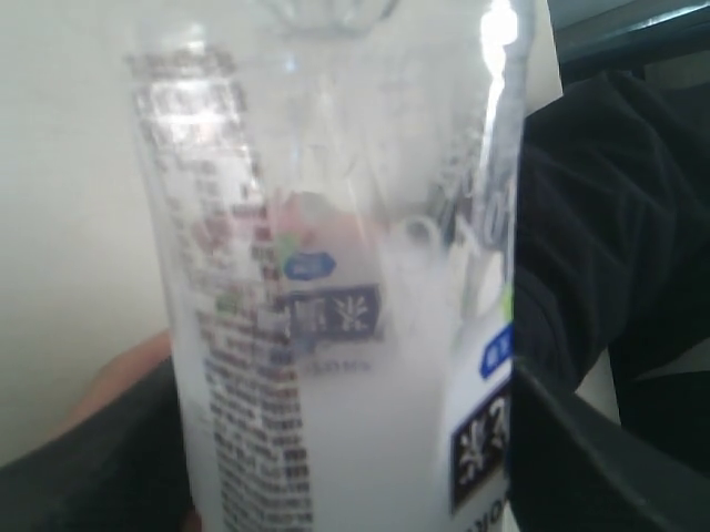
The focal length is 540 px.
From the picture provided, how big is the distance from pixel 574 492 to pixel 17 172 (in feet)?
0.586

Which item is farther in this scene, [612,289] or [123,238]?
[612,289]

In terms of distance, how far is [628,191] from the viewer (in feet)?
0.970

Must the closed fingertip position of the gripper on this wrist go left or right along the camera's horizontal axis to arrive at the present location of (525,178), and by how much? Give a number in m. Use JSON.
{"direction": "right", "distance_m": 0.091}

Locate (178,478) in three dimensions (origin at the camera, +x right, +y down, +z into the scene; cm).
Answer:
(-3.1, 4.2, 9.8)

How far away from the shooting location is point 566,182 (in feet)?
0.979

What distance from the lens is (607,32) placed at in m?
1.099

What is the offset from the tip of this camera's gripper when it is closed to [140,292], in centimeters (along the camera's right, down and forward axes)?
(-8.0, -1.3, 8.2)

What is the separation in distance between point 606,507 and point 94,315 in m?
0.169

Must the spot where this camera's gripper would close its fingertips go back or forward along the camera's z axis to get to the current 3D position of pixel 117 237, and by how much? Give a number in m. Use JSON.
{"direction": "forward", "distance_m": 0.078}

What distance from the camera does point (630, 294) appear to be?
1.009 feet

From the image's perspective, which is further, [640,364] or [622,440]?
[640,364]

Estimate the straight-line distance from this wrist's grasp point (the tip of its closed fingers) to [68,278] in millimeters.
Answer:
117

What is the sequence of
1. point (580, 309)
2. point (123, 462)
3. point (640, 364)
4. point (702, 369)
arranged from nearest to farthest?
point (123, 462), point (580, 309), point (702, 369), point (640, 364)

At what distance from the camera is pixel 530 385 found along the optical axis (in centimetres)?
9.9

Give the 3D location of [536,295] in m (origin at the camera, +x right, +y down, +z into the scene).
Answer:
(0.087, 0.026, 0.261)

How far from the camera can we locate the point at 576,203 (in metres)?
0.296

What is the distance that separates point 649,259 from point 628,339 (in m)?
0.216

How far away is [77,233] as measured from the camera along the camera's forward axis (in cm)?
18.7

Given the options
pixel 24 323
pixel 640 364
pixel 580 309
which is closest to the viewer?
pixel 24 323

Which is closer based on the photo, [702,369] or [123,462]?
[123,462]

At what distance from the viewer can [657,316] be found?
46.0cm

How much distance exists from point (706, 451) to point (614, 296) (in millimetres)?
241

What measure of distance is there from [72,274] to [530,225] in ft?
0.687

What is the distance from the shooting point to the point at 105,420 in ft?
0.274

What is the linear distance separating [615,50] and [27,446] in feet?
4.179

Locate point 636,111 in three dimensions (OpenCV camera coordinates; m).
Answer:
(0.170, -0.078, 0.330)
